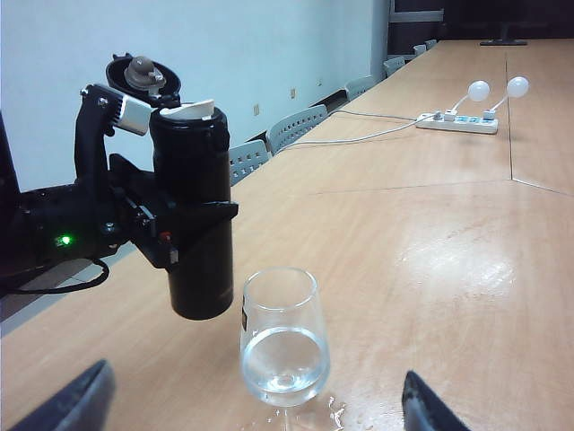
Under 18 centimeters from my fingertips to the flask at column 195, row 215?
no
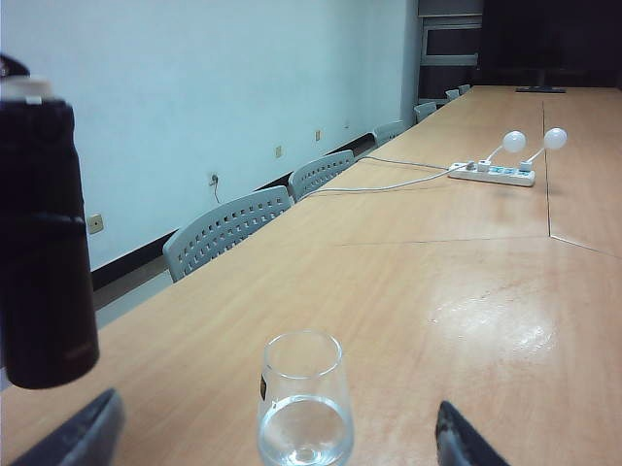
Under 60 centimeters from my fingertips to the thermos at column 44, row 242?
yes
